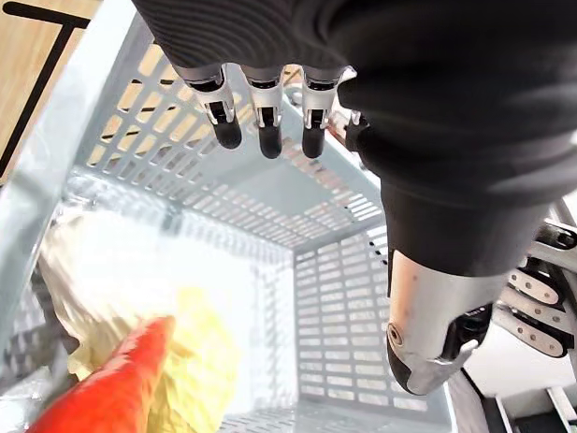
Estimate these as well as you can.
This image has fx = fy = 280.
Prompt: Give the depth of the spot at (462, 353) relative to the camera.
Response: 109 millimeters

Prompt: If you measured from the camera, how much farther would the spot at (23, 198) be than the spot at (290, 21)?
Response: 53 millimeters

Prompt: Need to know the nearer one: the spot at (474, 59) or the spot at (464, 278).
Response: The spot at (474, 59)

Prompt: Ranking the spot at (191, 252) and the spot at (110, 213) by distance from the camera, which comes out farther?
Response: The spot at (191, 252)

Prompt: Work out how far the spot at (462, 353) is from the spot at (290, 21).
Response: 128 millimeters

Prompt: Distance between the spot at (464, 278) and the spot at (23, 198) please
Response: 165 millimeters

